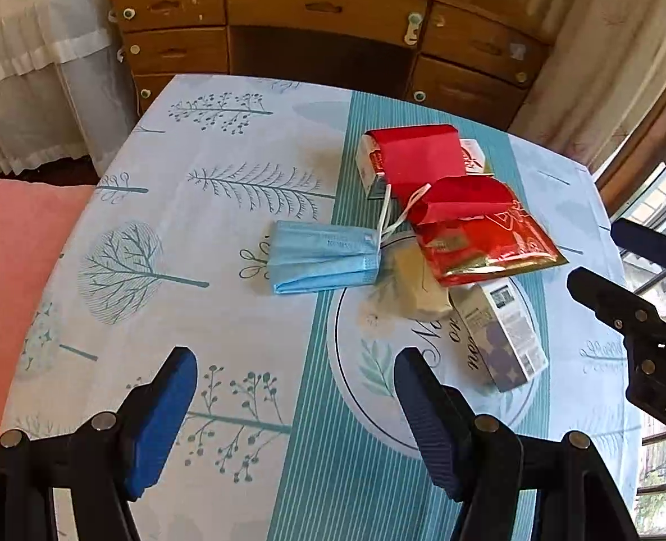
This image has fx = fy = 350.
Identify the one closer to the camera: the point at <268, 435> or the red paper envelope at pixel <416, 155>. the point at <268, 435>
What's the camera's distance to the beige crumpled wrapper at pixel <416, 278>? Give it in centimetres. ~26.7 cm
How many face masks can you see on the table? Just one.
Looking at this photo, what's the depth of the tree-patterned tablecloth at pixel <208, 155>? Give it in centimetres. ~32.8 cm
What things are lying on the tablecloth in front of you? A blue face mask, red paper or card pieces, a shiny red packet, small boxes and a tan block-like item.
From the camera, how far is the red-gold foil bag at pixel <483, 233>? Give it in centimetres. ~27.4 cm
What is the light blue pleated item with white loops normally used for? It is worn over the nose and mouth to help block germs and dust.
